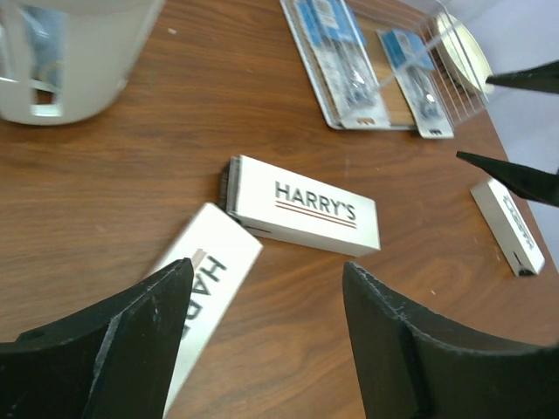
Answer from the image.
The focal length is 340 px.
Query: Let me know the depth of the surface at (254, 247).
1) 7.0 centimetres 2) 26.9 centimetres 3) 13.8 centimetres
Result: 2)
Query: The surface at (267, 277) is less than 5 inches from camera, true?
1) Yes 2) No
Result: 2)
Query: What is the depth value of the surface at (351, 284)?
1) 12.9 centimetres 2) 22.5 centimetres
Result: 1)
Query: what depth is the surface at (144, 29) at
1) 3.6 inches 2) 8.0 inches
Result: 2)
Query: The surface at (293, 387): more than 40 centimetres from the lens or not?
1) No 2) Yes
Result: 1)
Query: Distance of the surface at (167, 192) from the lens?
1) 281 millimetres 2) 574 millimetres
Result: 1)
